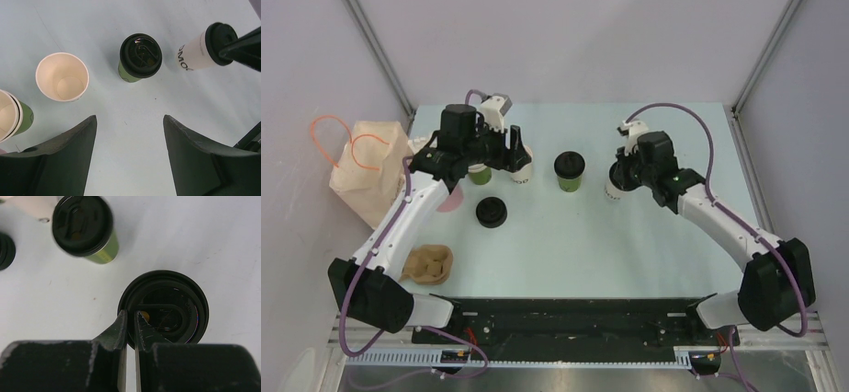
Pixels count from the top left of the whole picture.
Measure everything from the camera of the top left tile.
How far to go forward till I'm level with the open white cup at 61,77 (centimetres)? 19.1
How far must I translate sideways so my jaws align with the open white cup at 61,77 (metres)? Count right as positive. -0.159
